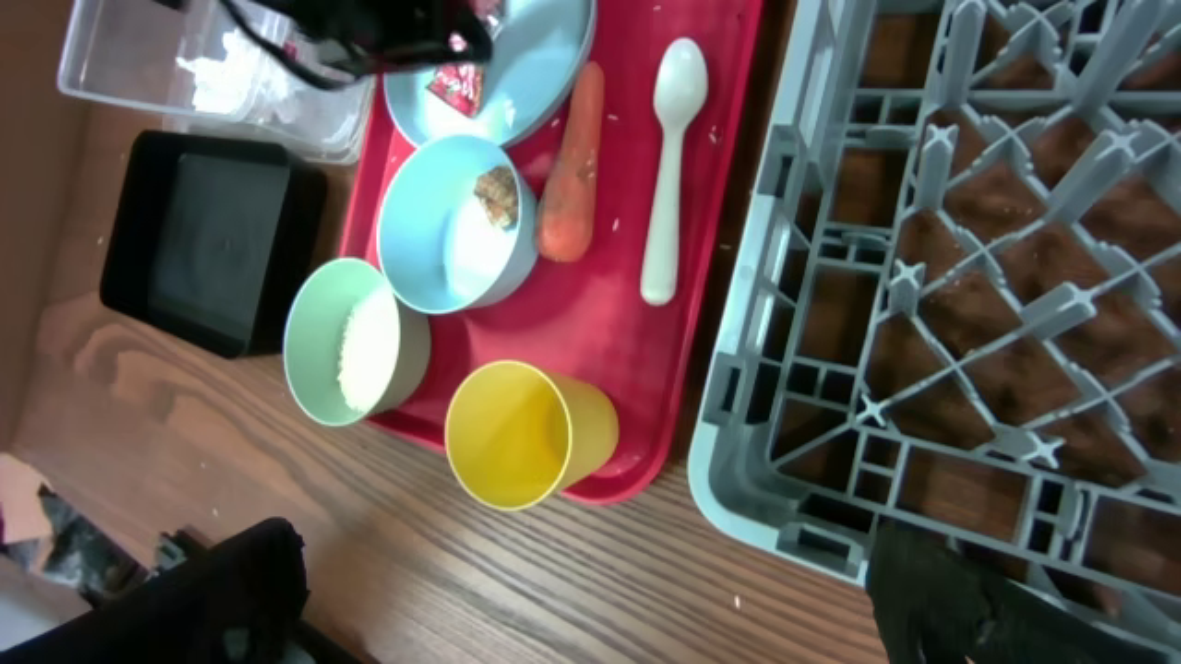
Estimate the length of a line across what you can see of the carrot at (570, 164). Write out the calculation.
Real size ≈ 12.4 cm
Edges: (562, 261), (579, 72)
Size in pixels = √((579 − 562)² + (261 − 72)²) = 190 px
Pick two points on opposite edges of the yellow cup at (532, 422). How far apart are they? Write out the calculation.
Real size ≈ 8.9 cm
Edges: (451, 465), (596, 389)
Size in pixels = √((596 − 451)² + (465 − 389)²) = 164 px
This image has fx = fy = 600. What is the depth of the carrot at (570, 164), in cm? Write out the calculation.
Distance = focal length × real size ÷ size in pixels = 600 × 12.4 ÷ 190 = 39.2 cm
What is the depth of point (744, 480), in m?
0.27
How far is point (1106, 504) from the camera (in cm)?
25.5
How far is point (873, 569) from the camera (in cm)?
9.5
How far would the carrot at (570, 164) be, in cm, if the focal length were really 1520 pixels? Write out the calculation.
Distance = focal length × real size ÷ size in pixels = 1520 × 12.4 ÷ 190 = 99.2 cm
